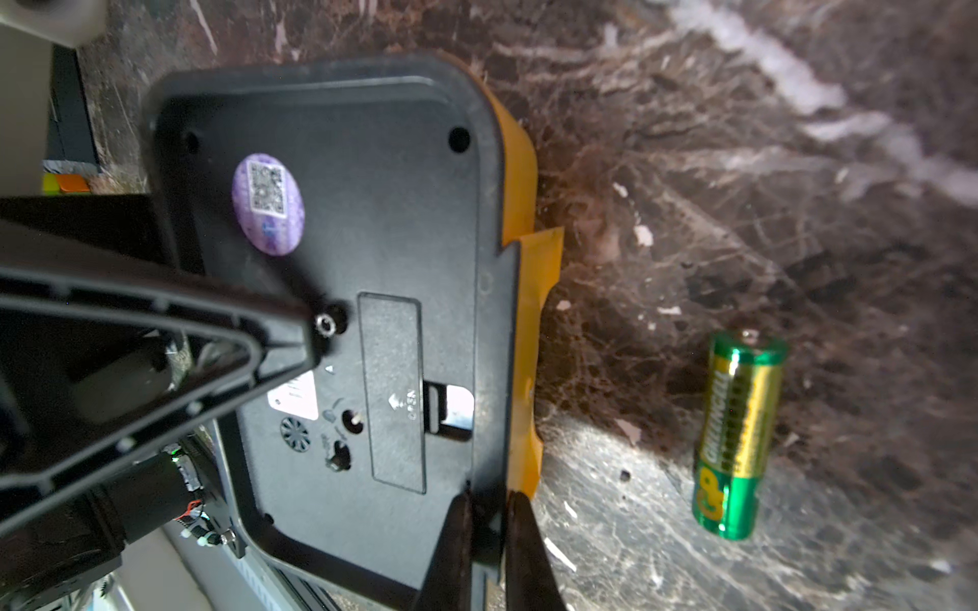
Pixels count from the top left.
Starting at the yellow-and-black plastic alarm clock in the picture, which horizontal direction leads away from the battery @ x=737, y=437, right or left?
=> Left.
Shove the yellow-and-black plastic alarm clock away from the battery @ x=737, y=437: does it go left or right in this picture?
=> Left.
